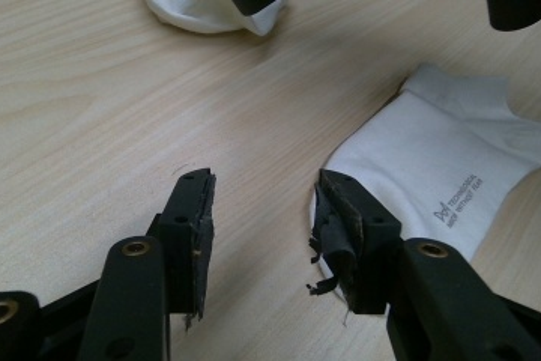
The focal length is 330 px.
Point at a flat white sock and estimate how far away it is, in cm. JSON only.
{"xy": [436, 172], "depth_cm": 17.8}
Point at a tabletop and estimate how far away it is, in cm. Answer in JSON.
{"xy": [56, 113], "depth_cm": 15.3}
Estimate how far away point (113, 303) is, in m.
0.055
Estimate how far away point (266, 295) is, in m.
0.128
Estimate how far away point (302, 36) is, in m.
0.219
